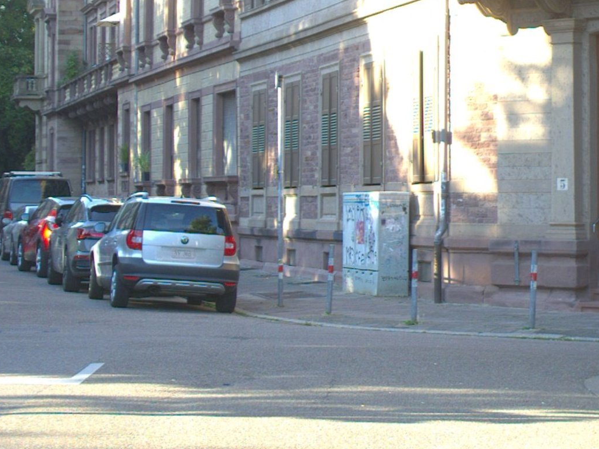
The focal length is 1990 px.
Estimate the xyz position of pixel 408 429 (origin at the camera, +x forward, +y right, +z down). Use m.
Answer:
(12.96, 0.71, 1.33)

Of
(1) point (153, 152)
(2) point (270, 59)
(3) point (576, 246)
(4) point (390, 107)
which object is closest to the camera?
(3) point (576, 246)

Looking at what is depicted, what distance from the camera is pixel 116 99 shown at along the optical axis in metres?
63.7

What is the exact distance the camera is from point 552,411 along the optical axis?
14.3 m

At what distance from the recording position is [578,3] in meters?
27.2

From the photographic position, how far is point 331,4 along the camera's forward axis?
37.0 metres

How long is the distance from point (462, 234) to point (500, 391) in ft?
43.7

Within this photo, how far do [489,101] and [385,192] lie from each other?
4.91 metres

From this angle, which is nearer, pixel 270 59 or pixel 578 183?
pixel 578 183

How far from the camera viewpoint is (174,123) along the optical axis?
52.6m

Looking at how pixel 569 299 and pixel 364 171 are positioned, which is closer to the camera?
pixel 569 299

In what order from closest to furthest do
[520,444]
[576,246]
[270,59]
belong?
[520,444] < [576,246] < [270,59]

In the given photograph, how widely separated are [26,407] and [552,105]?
15107 millimetres

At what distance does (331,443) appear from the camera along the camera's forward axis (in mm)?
12206

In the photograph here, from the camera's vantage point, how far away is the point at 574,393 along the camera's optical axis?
15.8 metres

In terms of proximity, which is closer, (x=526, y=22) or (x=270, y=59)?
(x=526, y=22)

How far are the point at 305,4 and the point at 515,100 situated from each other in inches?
437

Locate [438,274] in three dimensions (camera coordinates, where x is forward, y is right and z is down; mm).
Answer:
(30692, 2142, 757)

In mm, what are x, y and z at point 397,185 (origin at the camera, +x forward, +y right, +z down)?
(32394, 1608, -622)

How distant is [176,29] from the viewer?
52.6 metres

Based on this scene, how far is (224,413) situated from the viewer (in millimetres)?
13921

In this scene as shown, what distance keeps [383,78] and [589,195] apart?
22.6ft

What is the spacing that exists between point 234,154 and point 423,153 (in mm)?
14588
